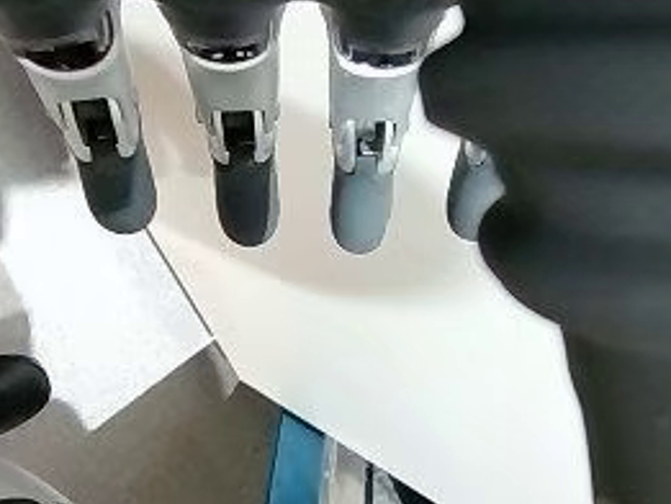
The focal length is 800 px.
1. is the spot at pixel (86,245) behind the spot at pixel (590,369) depth-wise
yes
2. Range to the spot at pixel (235,225) (centimeters)?
18.9 centimetres
3. Quick check: how far is the spot at pixel (343,45) from the spot at pixel (176,374) (centimeters)?
60.1 centimetres
4. From this vantage point, how far off is the spot at pixel (343,45) (centimeters)?
14.4 centimetres
5. Which one is farther, camera-wise: the spot at pixel (176,374) or the spot at pixel (628,423)?
the spot at pixel (176,374)
6. What distance is the spot at pixel (561,6) from the camera at (centimeters)?
5.3 centimetres
7. How far is the spot at pixel (561,6) from the spot at pixel (590,369) (centimeters)?
2.6 centimetres
8. Between the spot at pixel (235,225) and the spot at pixel (628,423), how far is it (centimeters)?
13.7 centimetres
